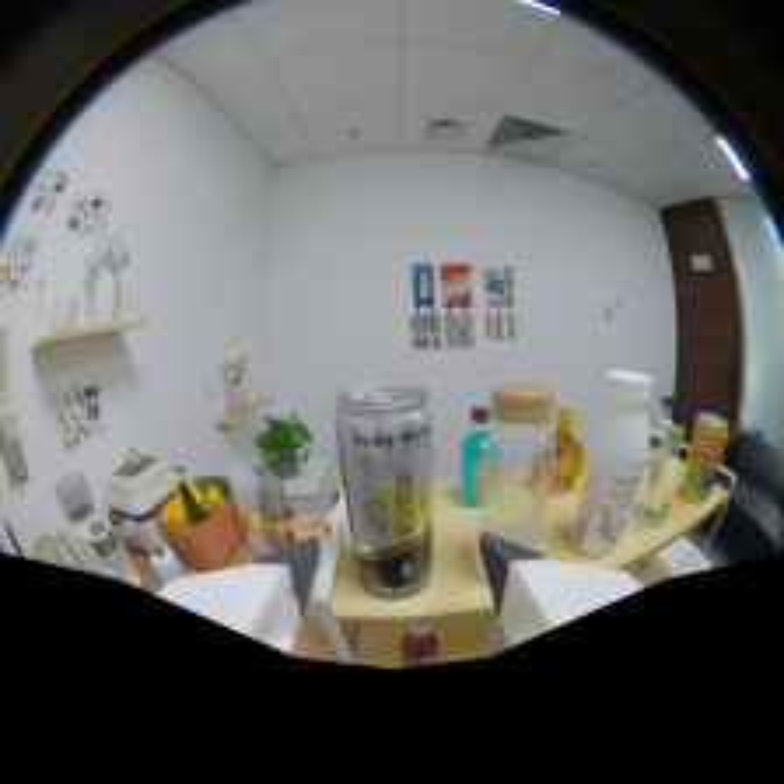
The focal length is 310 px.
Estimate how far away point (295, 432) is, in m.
1.373
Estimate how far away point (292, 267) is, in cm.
186.0
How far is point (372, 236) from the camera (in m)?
1.814
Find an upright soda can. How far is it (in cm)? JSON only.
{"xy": [386, 491], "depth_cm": 15.5}
